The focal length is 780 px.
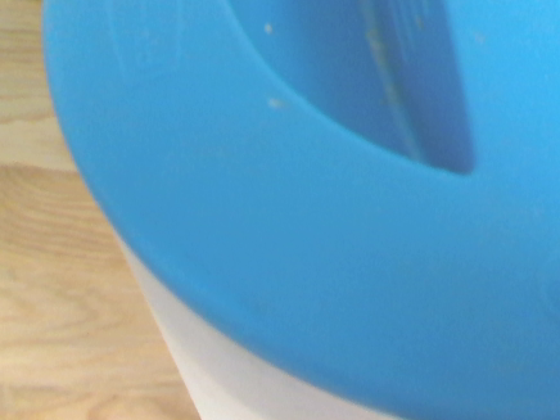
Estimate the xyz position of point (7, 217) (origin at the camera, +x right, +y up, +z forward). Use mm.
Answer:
(-118, -3, 340)

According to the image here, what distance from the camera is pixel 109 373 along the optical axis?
31.1cm

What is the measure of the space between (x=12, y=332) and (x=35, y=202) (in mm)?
58

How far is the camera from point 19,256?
0.332 metres

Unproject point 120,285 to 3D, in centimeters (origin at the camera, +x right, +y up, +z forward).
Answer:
(-6.7, -3.1, 32.7)

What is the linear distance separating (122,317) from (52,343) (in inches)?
1.14

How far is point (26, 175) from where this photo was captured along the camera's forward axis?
349 mm

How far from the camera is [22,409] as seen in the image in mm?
306

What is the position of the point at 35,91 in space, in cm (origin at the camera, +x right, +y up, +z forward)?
(-11.6, 5.6, 37.0)

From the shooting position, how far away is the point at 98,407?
0.306 meters

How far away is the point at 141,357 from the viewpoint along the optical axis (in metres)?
0.314

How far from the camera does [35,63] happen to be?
0.379 metres

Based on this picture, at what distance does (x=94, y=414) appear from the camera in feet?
1.002

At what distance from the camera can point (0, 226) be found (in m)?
0.338
